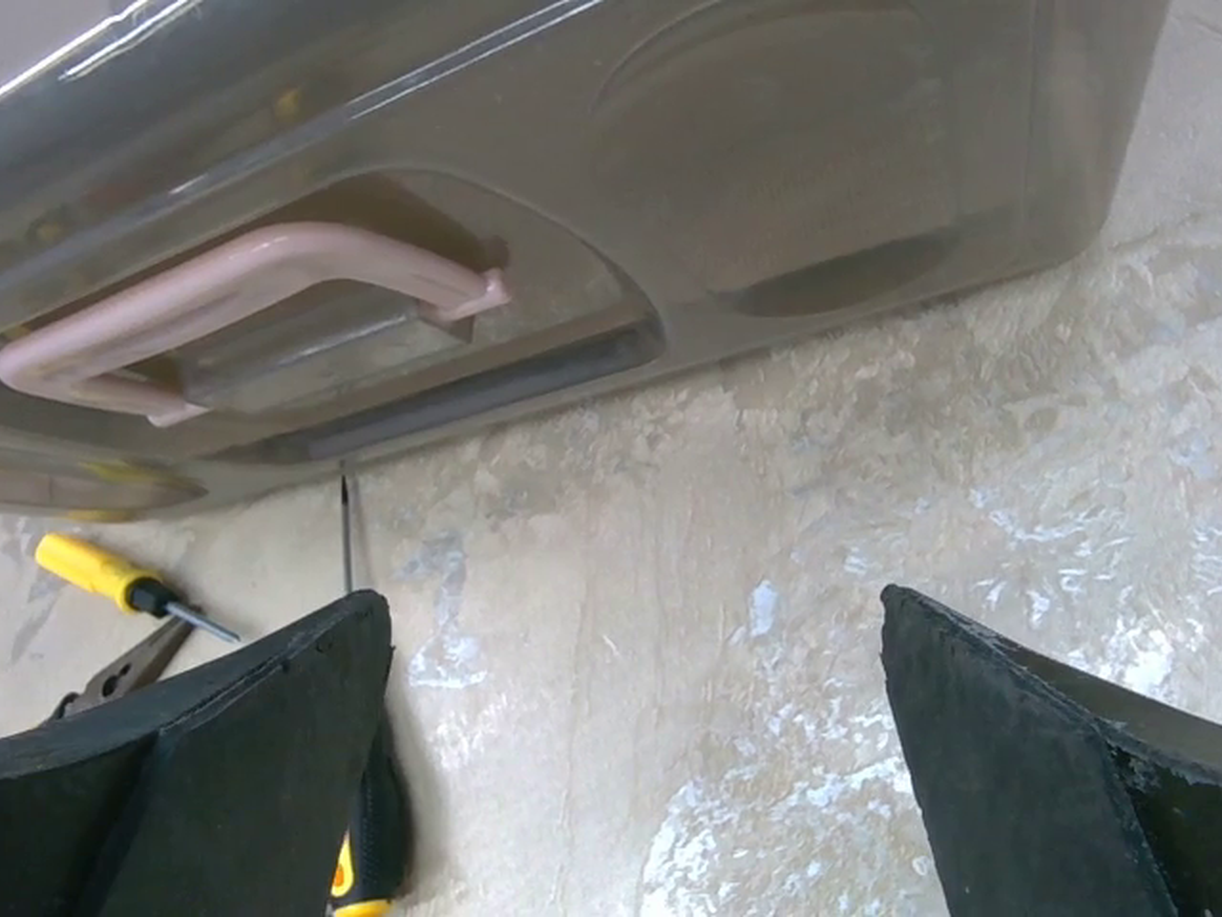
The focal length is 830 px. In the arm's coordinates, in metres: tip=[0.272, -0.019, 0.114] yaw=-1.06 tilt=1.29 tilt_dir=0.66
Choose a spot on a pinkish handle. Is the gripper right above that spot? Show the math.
Pinkish handle: at (62, 363)
Spot straight below the gripper: (783, 693)
Gap right in the image: about -0.123 m
Gap up in the image: about 0.062 m
Image right, in the arm's axes = (cos(yaw), sin(yaw)) = (cos(-1.06), sin(-1.06)) = (0.489, -0.872)
Image up, in the arm's axes = (-sin(yaw), cos(yaw)) = (0.872, 0.489)
Move = gap right * image right + gap up * image up = -0.123 * (0.489, -0.872) + 0.062 * (0.872, 0.489) = (-0.006, 0.138) m
New position = tip + move = (0.272, -0.019) + (-0.006, 0.138) = (0.266, 0.119) m
Length of the move = sqrt((-0.006)^2 + 0.138^2) = 0.138 m
Lined up (within 0.02 m)? 0.138 >= 0.02, so no
